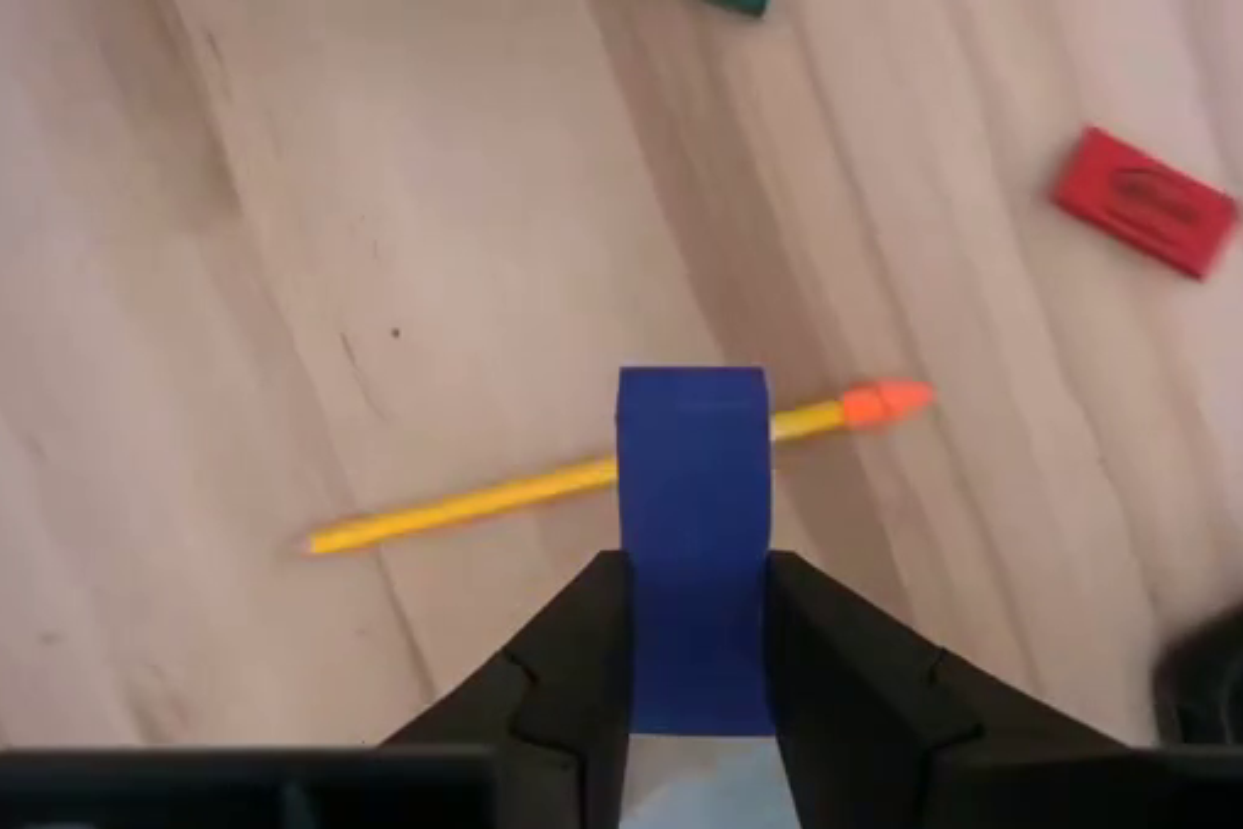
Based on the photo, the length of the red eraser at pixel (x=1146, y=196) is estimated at 0.049 m.
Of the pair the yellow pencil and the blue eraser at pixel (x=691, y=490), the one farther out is the yellow pencil.
